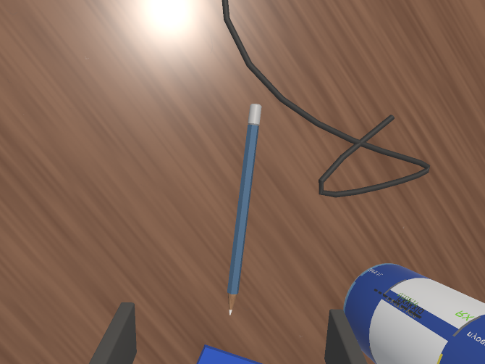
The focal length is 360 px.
The up/down offset of the pencil from the tool axis, in the tool frame, is 0.5 inches up.
The forward offset of the can from the gripper's fingertips along the gripper's pointing direction is 2.2 inches.
The lateral correction needed for the can is to the right.
Along the tool axis, the pencil sits beyond the tool tip by 4.1 inches.
